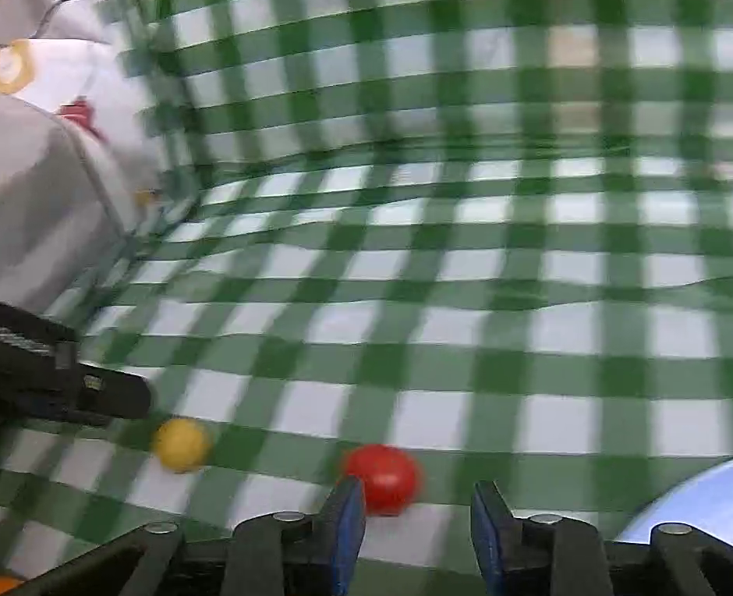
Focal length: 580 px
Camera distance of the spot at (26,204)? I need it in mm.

Roughly 376 millimetres from the viewpoint.

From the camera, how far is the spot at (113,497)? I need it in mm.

Looks like 274 millimetres.

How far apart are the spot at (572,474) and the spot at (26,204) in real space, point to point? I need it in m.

Best guess: 0.400 metres.

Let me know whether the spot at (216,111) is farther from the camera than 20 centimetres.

yes

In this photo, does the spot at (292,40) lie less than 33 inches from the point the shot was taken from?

yes

